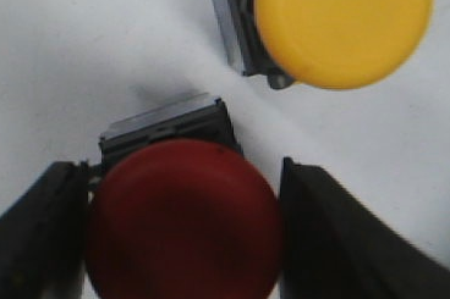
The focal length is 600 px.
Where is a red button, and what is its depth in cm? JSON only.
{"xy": [182, 255], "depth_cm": 11.1}
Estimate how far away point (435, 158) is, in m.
0.214
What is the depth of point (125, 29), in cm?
19.7
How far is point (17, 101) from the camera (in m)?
0.195
